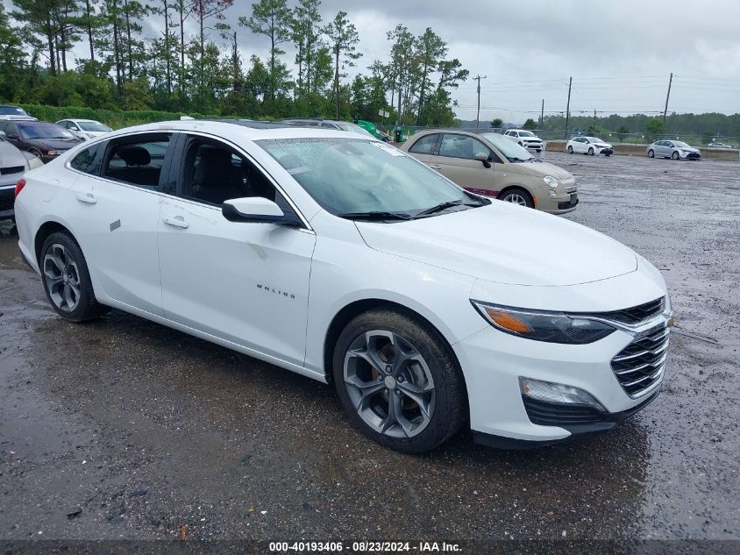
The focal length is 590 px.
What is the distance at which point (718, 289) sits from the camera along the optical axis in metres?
6.51

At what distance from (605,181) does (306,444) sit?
20.1m

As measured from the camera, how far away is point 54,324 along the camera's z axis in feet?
15.9

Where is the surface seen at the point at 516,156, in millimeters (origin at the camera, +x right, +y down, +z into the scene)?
(2649, -2182, 10674)

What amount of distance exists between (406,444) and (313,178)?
1.63 m

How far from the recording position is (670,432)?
344 centimetres

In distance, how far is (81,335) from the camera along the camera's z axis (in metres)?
4.66

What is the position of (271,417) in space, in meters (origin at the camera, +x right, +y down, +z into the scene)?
(-0.58, 0.83, 3.49)

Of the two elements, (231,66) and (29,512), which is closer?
(29,512)

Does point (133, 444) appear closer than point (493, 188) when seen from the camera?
Yes

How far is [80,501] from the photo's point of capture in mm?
2694

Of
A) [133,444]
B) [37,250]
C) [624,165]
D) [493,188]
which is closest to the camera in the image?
[133,444]

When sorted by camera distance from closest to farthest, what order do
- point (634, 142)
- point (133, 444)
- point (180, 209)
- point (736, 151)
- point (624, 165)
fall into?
1. point (133, 444)
2. point (180, 209)
3. point (624, 165)
4. point (736, 151)
5. point (634, 142)

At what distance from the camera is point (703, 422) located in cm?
357

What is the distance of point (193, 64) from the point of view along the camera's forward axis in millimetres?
57393

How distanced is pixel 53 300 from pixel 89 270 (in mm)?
669

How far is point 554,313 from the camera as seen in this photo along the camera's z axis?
8.86 feet

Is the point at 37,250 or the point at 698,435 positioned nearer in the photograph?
the point at 698,435

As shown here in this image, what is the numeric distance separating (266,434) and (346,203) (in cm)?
139

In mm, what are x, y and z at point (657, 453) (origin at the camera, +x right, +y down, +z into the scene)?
(1564, 960, 3224)

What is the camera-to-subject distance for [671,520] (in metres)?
2.68

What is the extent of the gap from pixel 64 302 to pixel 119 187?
1216 mm

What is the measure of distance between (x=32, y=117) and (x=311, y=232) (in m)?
26.6
